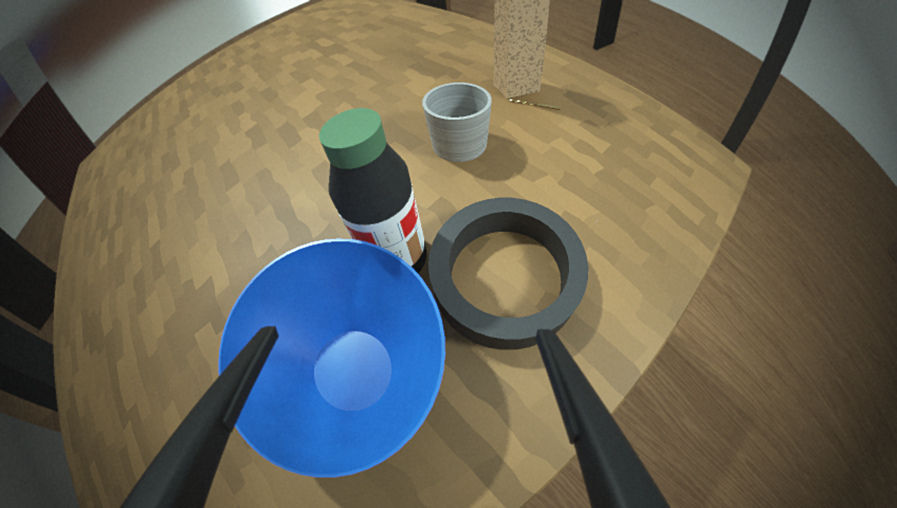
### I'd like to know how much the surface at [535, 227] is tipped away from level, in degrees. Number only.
90

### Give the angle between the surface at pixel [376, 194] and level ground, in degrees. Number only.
68

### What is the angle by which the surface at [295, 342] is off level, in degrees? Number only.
51

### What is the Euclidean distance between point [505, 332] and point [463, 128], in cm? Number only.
15.9

